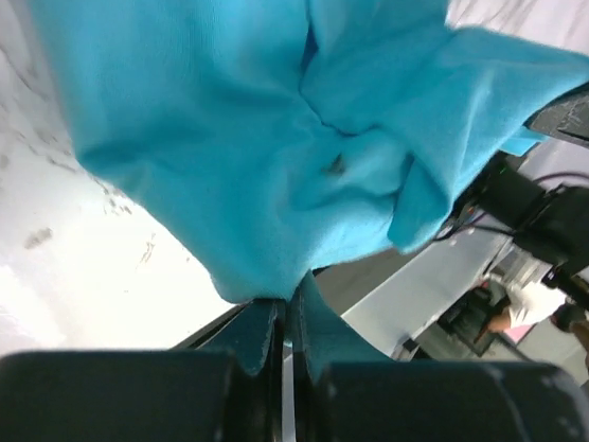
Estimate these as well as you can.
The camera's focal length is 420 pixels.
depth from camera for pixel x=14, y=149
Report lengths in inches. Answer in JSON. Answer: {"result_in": 5.3}
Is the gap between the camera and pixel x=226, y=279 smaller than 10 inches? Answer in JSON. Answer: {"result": true}
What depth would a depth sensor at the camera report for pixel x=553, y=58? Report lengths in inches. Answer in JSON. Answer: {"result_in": 6.9}
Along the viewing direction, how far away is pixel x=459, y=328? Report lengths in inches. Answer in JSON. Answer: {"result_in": 138.4}
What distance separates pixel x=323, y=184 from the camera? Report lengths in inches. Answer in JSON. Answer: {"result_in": 5.8}
